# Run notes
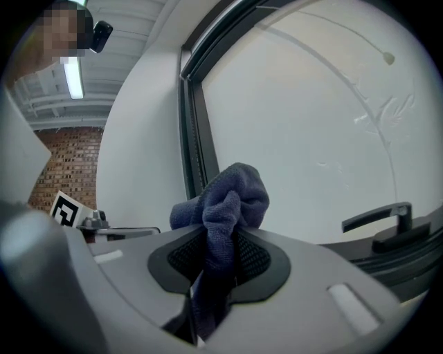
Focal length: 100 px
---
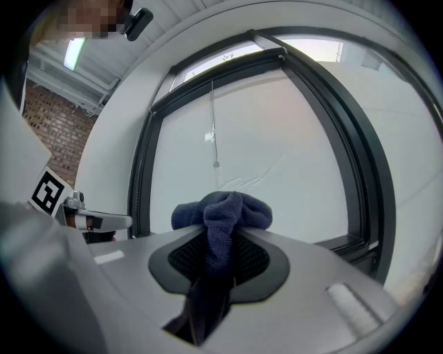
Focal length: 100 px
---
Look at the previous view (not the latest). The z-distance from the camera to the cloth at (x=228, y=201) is 0.098 metres.
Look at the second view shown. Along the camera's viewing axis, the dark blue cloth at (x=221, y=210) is 0.093 metres out.
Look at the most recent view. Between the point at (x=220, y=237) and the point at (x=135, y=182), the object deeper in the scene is the point at (x=135, y=182).
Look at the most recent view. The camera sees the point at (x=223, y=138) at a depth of 0.385 metres.
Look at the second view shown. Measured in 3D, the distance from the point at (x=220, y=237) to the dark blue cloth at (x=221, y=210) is 0.025 metres.
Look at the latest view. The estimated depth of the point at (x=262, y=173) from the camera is 0.296 metres.
